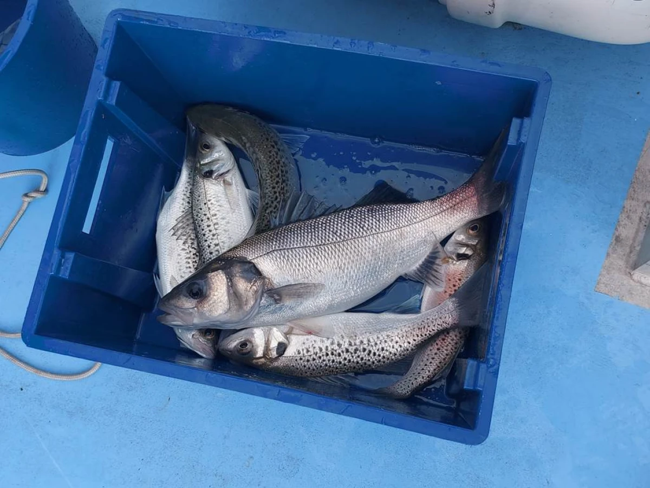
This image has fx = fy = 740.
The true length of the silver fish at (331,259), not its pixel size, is 44.0 cm.
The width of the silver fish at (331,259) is 11.6 cm.
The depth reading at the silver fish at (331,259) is 89.6 cm.
